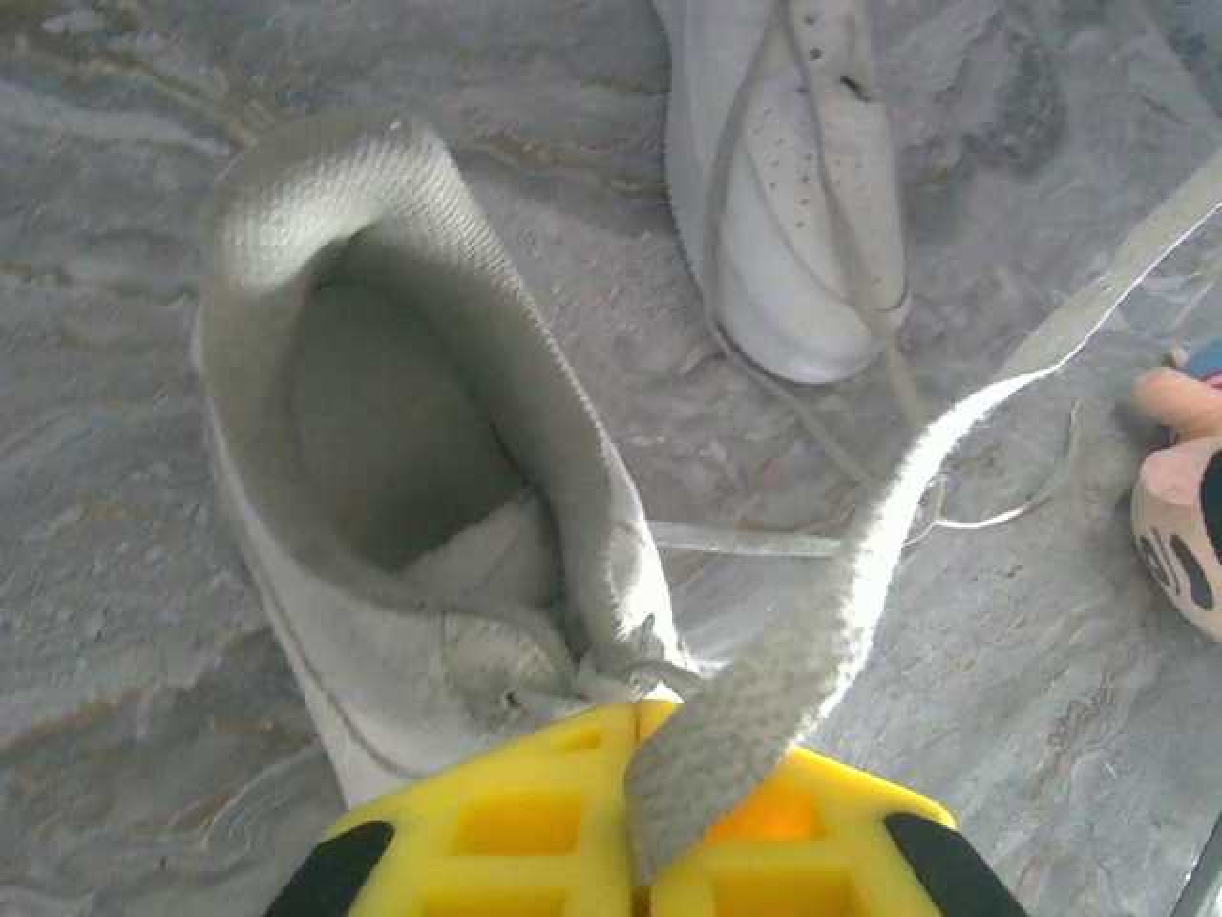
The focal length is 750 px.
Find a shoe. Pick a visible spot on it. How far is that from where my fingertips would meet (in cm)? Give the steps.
Where the fingertips would meet: pixel (630, 741), depth: about 9.3 cm
Shoe: pixel (783, 180), depth: about 25.3 cm
Forward = object depth - fingertip depth = 25.3 - 9.3 = 16.0 cm
Right of the fingertips: about 5.4 cm
Down from the fingertips: about -13.0 cm
Total distance = sqrt(forward^2 + right^2 + down^2) = sqrt(16.0^2 + 5.4^2 + (-13.0)^2) = 21.3 cm
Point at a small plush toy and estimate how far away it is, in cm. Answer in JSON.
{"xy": [1177, 495], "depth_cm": 30.1}
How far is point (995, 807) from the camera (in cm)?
28.7
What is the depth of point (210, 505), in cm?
21.2
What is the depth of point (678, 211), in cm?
29.3
